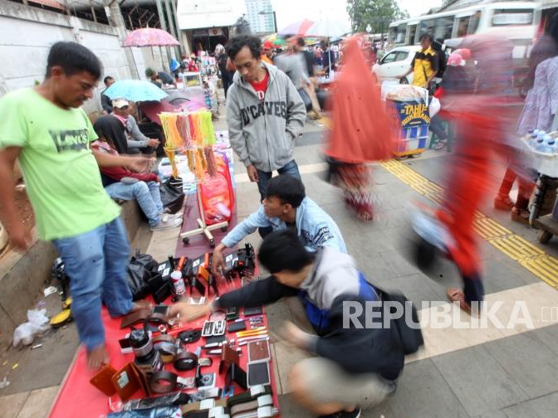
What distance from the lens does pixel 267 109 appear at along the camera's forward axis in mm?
2959

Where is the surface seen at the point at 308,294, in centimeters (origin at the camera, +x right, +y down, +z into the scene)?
(16, 44, 170)

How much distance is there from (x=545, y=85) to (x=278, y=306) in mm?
3676

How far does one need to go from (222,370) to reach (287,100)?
7.53ft

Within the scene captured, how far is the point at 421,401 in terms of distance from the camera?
193 centimetres

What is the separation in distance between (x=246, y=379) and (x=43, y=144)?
1798mm

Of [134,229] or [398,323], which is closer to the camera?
[398,323]

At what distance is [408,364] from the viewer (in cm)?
215

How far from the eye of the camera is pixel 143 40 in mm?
9195

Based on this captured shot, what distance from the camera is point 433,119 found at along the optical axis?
19.4 feet

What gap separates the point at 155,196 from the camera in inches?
178

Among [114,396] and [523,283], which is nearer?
[114,396]

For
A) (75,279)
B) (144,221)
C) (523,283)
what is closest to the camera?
(75,279)

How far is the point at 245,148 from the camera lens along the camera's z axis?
3.12m

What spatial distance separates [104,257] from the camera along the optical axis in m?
2.33

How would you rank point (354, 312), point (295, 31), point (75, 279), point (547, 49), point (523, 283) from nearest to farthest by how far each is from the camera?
1. point (354, 312)
2. point (75, 279)
3. point (523, 283)
4. point (547, 49)
5. point (295, 31)

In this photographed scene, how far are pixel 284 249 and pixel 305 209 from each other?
0.75m

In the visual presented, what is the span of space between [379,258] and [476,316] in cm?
99

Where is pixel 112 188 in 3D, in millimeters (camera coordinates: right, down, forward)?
(-1917, -238, 3920)

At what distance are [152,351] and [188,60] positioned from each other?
61.7 feet

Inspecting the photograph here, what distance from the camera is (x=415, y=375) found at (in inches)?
82.0

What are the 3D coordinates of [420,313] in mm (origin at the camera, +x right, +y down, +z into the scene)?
(1117, 825, 2546)

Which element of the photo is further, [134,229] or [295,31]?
[295,31]
